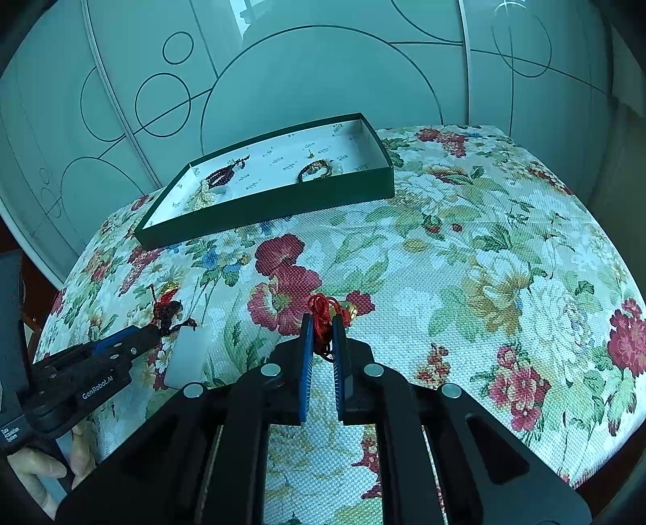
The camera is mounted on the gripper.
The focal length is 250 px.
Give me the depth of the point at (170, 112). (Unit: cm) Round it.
38 cm from the camera.
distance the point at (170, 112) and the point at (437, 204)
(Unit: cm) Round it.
52 cm or so.
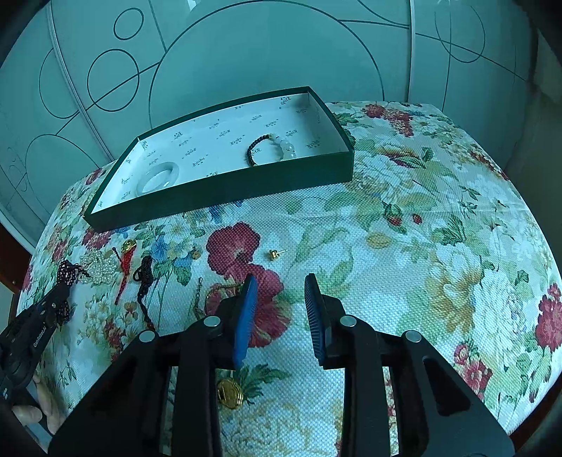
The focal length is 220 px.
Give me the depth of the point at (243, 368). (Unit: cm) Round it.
12 cm from the camera.
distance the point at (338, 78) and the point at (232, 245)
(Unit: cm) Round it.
37 cm or so.
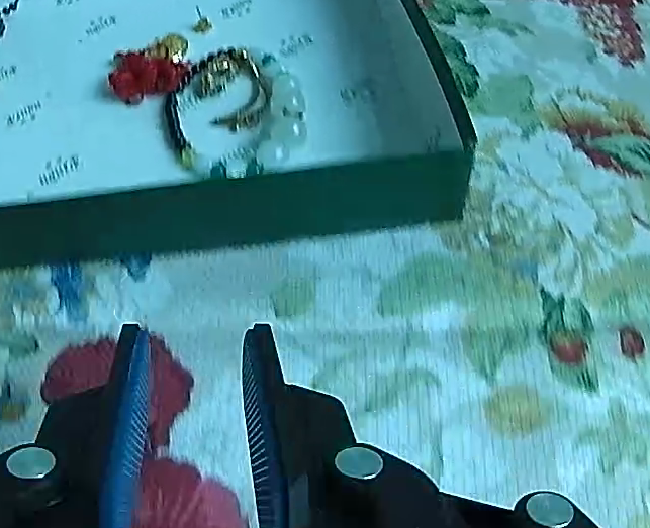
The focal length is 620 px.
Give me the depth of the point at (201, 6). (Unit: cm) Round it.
30 cm from the camera.
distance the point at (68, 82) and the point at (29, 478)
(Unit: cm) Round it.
24 cm or so.
